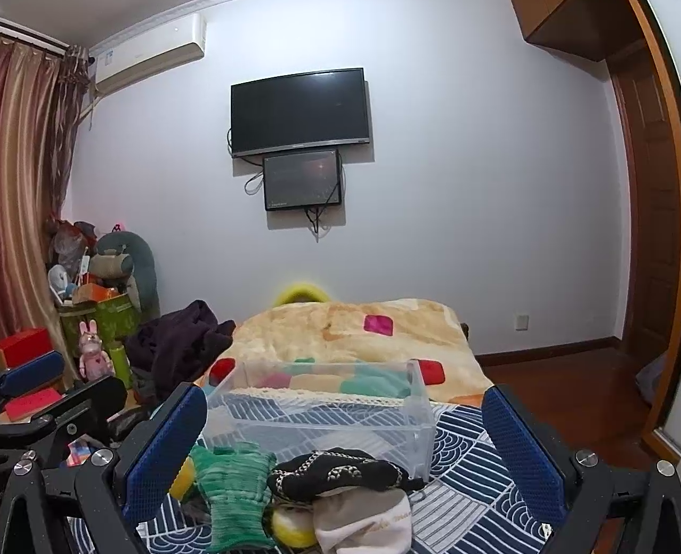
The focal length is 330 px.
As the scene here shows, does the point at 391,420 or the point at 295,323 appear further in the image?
the point at 295,323

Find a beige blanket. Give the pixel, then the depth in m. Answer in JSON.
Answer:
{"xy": [352, 327], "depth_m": 0.906}

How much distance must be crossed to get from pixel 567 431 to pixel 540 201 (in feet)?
4.054

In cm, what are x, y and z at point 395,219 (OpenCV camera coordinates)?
(27.9, -29.4, 166.4)

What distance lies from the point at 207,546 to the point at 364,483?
159 millimetres

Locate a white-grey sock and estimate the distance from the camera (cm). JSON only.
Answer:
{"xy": [368, 527], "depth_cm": 19.7}

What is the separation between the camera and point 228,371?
786 millimetres

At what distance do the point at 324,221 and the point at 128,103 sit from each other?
5.103 feet

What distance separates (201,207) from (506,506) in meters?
1.839

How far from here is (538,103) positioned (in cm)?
149.9

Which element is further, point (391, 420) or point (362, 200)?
point (362, 200)

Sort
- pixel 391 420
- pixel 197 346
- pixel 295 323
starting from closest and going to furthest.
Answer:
1. pixel 391 420
2. pixel 197 346
3. pixel 295 323

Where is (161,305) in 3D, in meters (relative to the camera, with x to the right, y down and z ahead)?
(-1.090, 0.158, 1.789)

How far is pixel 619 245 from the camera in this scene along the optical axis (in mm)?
1602

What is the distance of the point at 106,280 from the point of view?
1.589m

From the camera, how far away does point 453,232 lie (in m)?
1.660

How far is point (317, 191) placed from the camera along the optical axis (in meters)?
1.585

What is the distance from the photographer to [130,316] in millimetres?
1544

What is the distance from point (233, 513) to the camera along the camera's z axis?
0.674ft
